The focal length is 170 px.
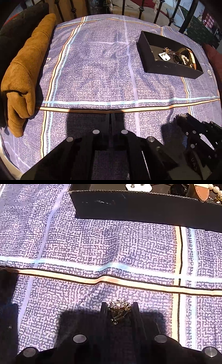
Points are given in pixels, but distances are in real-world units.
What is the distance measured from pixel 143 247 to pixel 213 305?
8.8cm

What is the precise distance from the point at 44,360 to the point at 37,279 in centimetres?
10.2

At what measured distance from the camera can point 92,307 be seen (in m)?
0.14

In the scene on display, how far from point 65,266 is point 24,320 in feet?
0.22

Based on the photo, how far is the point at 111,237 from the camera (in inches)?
6.45

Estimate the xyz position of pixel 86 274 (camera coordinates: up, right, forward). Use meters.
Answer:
(0.000, -0.023, 0.153)

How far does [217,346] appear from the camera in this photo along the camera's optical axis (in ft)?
0.37

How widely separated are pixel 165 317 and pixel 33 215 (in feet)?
0.63

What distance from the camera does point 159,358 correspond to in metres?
0.07

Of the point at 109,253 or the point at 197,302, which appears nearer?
the point at 197,302

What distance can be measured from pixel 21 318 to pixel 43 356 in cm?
8.6

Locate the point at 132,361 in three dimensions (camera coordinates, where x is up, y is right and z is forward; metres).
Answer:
(-0.070, 0.016, 0.118)

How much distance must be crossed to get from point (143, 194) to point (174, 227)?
5.6cm

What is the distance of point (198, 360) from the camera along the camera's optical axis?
6.4cm

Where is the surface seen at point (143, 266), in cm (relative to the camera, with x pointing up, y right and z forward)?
(0.7, 3.0, 15.2)

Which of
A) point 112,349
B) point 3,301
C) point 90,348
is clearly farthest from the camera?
point 3,301

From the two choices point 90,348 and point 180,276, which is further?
point 180,276

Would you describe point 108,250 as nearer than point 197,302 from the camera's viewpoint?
No

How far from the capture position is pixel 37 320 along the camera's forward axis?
0.14 m

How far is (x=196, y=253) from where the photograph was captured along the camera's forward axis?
0.502 ft

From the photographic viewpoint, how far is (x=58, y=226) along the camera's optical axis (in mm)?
174

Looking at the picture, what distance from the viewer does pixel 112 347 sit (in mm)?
124

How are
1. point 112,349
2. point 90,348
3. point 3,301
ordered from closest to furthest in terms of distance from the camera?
point 90,348 < point 112,349 < point 3,301
